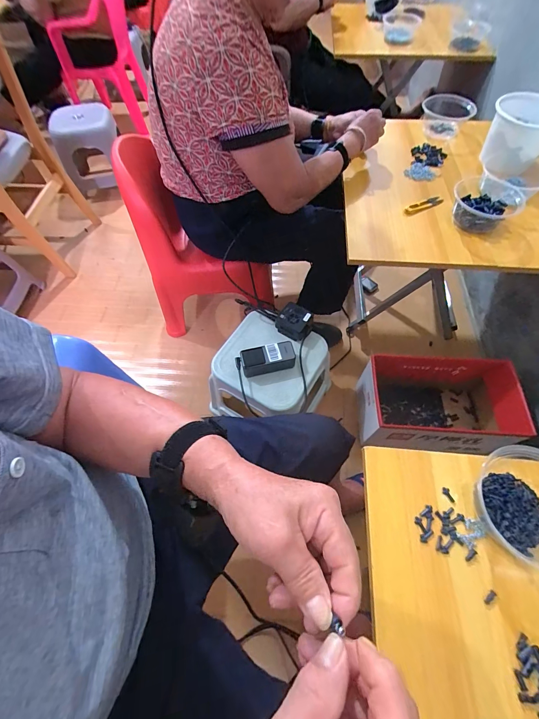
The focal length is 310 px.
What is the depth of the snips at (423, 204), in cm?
73.8
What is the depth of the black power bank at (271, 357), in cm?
78.1
